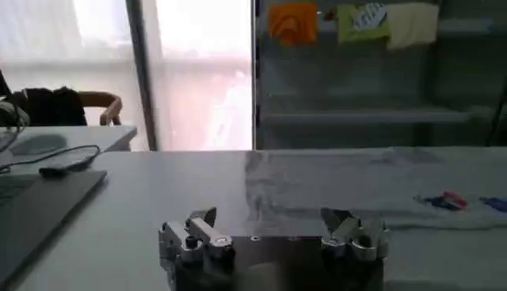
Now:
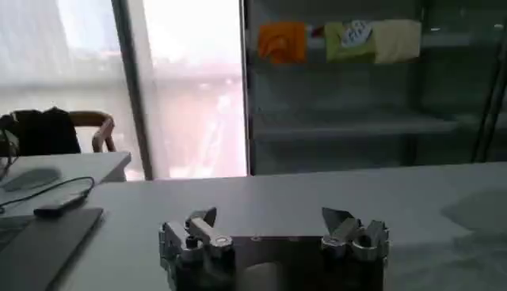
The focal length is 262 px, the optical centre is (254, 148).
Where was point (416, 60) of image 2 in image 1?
[431, 47]
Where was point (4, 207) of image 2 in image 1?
[10, 167]
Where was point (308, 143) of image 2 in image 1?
[315, 131]
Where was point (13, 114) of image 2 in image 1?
[25, 91]
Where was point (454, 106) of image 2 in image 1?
[469, 96]
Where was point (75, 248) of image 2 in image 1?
[77, 204]
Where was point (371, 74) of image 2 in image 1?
[384, 62]
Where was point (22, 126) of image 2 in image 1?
[32, 103]
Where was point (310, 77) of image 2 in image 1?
[320, 63]
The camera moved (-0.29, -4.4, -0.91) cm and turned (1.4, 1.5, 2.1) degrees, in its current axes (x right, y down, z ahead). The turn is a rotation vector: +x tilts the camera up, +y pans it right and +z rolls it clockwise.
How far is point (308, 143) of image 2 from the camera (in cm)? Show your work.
Same point in image 1: (315, 131)
Lens distortion: small
With the camera's turn undone = (315, 131) rotated by (-1.4, -1.5, -2.1) degrees = (307, 135)
Parallax in y = 135 - 143 = -8 px, too small to triangulate
Estimated depth: about 149.8 cm
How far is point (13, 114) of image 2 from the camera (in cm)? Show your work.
Same point in image 1: (25, 91)
Lens distortion: small
With the camera's turn undone = (25, 91) rotated by (-1.4, -1.5, -2.1) degrees = (12, 105)
Parallax in y = 105 - 114 = -9 px, too small to triangulate
Estimated depth: about 135.8 cm
